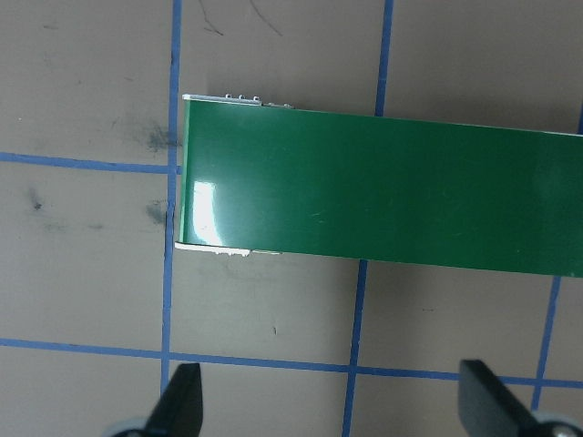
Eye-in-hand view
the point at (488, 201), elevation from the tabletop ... 0.072 m
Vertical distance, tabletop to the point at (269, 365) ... 0.000 m
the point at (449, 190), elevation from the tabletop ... 0.072 m
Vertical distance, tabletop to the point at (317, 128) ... 0.071 m
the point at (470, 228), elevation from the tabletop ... 0.073 m
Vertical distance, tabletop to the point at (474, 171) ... 0.072 m
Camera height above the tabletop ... 0.511 m
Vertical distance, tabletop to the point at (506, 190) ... 0.072 m
